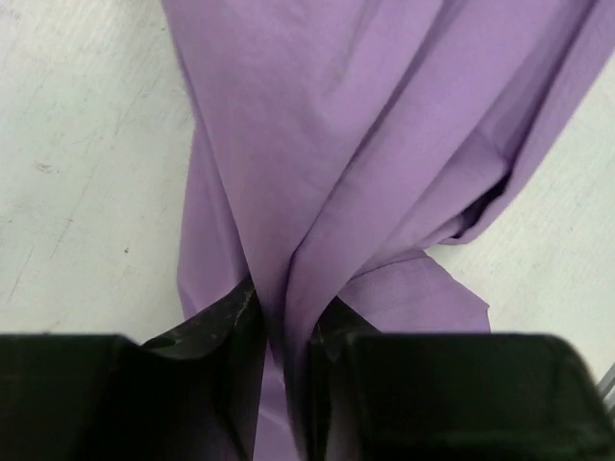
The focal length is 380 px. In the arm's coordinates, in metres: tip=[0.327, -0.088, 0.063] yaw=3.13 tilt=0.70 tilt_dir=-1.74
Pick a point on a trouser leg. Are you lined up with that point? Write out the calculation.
Trouser leg: pixel (288, 250)
Going straight down, the gripper lands at: (286, 276)
Error right in the picture ~ 0.000 m
Error up in the picture ~ 0.015 m
Picture right, in the arm's axes = (cos(yaw), sin(yaw)) = (cos(3.13), sin(3.13)) = (-1.000, 0.012)
Picture up, in the arm's axes = (-sin(yaw), cos(yaw)) = (-0.012, -1.000)
Move = error right * picture right + error up * picture up = 0.000 * (-1.000, 0.012) + 0.015 * (-0.012, -1.000) = (0.000, -0.015) m
New position = tip + move = (0.327, -0.088) + (0.000, -0.015) = (0.327, -0.103) m
Length of the move = sqrt(0.000**2 + (-0.015)**2) = 0.015 m
Lined up (within 0.02 m)? 0.015 < 0.02, so yes
